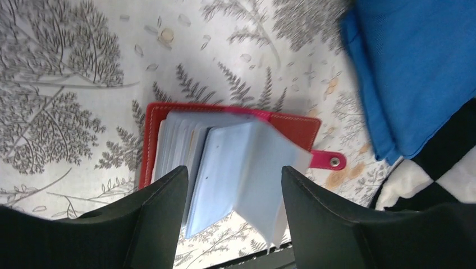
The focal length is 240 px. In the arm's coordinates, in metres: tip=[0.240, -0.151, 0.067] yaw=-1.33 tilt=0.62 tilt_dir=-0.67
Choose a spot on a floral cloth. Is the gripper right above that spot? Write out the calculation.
Floral cloth: pixel (100, 57)
Where the gripper would land: (221, 151)
Offset right in the picture: about -0.058 m
Offset up in the picture: about 0.063 m
Picture right, in the arm's axes = (cos(yaw), sin(yaw)) = (cos(-1.33), sin(-1.33)) = (0.238, -0.971)
Picture up, in the arm's axes = (-sin(yaw), cos(yaw)) = (0.971, 0.238)
Move = offset right * picture right + offset up * picture up = -0.058 * (0.238, -0.971) + 0.063 * (0.971, 0.238) = (0.047, 0.071) m
Target = tip + move = (0.240, -0.151) + (0.047, 0.071) = (0.287, -0.080) m
Length of the move = sqrt(0.047^2 + 0.071^2) = 0.085 m
Lined up (within 0.02 m)? 0.085 >= 0.02, so no
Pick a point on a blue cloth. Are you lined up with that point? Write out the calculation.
Blue cloth: pixel (408, 37)
Where the gripper would land: (221, 151)
Offset right in the picture: about 0.181 m
Offset up in the picture: about 0.064 m
Picture right, in the arm's axes = (cos(yaw), sin(yaw)) = (cos(-1.33), sin(-1.33)) = (0.238, -0.971)
Picture up, in the arm's axes = (-sin(yaw), cos(yaw)) = (0.971, 0.238)
Move = offset right * picture right + offset up * picture up = 0.181 * (0.238, -0.971) + 0.064 * (0.971, 0.238) = (0.105, -0.161) m
Target = tip + move = (0.240, -0.151) + (0.105, -0.161) = (0.345, -0.312) m
Length of the move = sqrt(0.105^2 + (-0.161)^2) = 0.192 m
Lined up (within 0.02 m)? 0.192 >= 0.02, so no
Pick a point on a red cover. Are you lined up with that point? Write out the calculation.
Red cover: pixel (298, 127)
Where the gripper would land: (221, 151)
Offset right in the picture: about 0.091 m
Offset up in the picture: about -0.014 m, after correcting for the viewing angle (in raw pixels, the point is above the landing spot)
Picture right, in the arm's axes = (cos(yaw), sin(yaw)) = (cos(-1.33), sin(-1.33)) = (0.238, -0.971)
Picture up, in the arm's axes = (-sin(yaw), cos(yaw)) = (0.971, 0.238)
Move = offset right * picture right + offset up * picture up = 0.091 * (0.238, -0.971) + (-0.014) * (0.971, 0.238) = (0.008, -0.092) m
Target = tip + move = (0.240, -0.151) + (0.008, -0.092) = (0.248, -0.243) m
Length of the move = sqrt(0.008^2 + (-0.092)^2) = 0.092 m
Lined up (within 0.02 m)? 0.092 >= 0.02, so no
